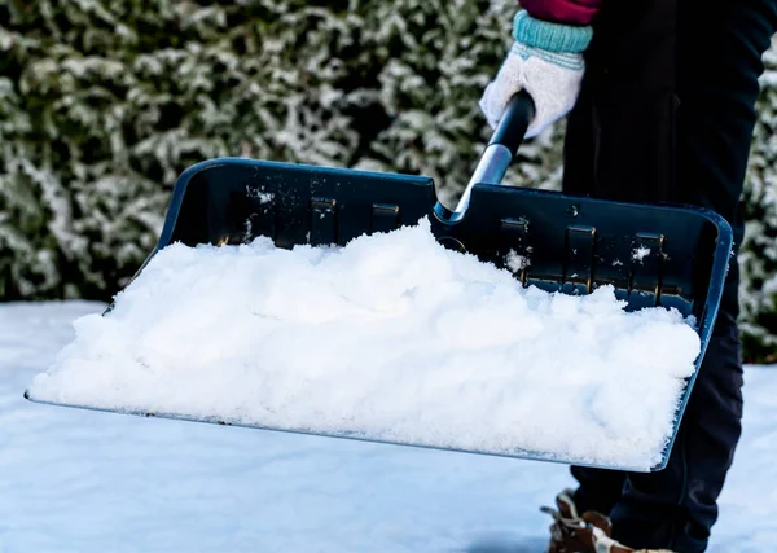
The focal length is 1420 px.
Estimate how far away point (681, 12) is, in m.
1.341
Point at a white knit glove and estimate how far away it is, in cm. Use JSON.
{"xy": [539, 71], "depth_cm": 145.3}
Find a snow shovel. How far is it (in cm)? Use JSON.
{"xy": [470, 228], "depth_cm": 130.4}
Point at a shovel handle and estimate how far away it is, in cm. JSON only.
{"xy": [500, 146], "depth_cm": 138.5}
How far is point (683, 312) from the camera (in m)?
1.260
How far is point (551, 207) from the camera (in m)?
1.279
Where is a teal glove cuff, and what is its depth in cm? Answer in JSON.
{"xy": [551, 34], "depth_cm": 143.0}
